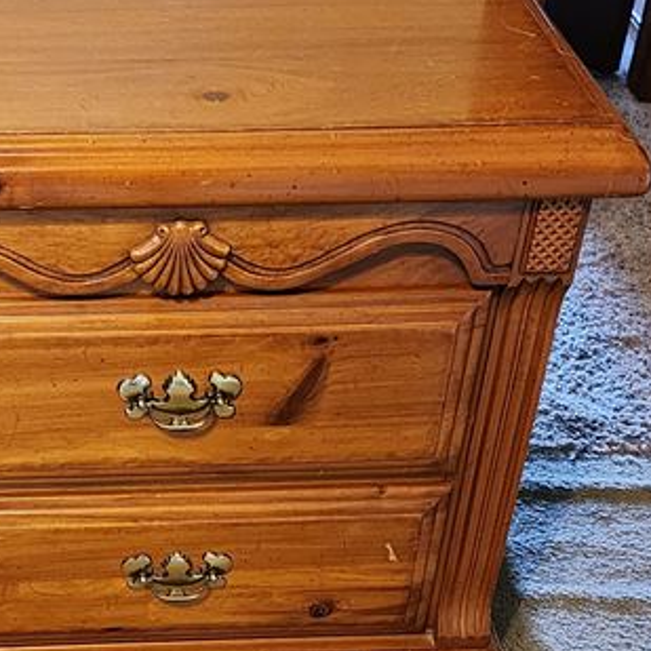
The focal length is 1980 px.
<question>Can you estimate how wide the carved shell medallion located at [180, 258] actually is, in metres? Number only.</question>
<answer>0.07</answer>
<question>How far back from the lens is the carved shell medallion located at [180, 258], in metres? Number only.</question>
<answer>1.49</answer>
<question>Work out how far the carved shell medallion located at [180, 258] is from the wooden nightstand located at [169, 329]. Measure in metres. Number only.</question>
<answer>0.07</answer>
